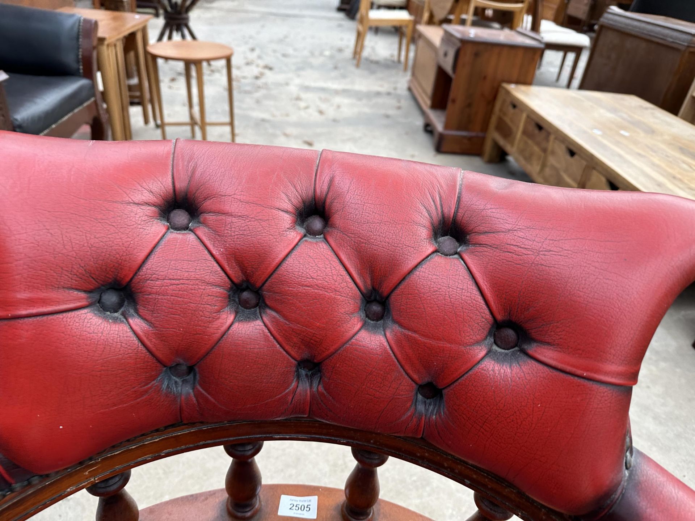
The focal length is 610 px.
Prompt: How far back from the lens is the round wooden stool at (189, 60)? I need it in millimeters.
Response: The round wooden stool at (189, 60) is at a depth of 3152 millimeters.

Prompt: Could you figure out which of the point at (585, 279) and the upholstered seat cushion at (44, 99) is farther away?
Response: Comparing the point at (585, 279) with the upholstered seat cushion at (44, 99), the object at greater depth is the upholstered seat cushion at (44, 99).

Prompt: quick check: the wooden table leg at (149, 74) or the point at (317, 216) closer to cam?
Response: Of the wooden table leg at (149, 74) and the point at (317, 216), the shallower in depth is the point at (317, 216).

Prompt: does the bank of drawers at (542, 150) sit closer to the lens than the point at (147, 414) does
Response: no

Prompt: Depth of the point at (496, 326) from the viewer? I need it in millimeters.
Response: Along the camera's viewing axis, the point at (496, 326) is 1273 millimeters out.

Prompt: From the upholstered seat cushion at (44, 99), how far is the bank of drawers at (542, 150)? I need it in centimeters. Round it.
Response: A straight line from the upholstered seat cushion at (44, 99) to the bank of drawers at (542, 150) would be 237 centimeters long.

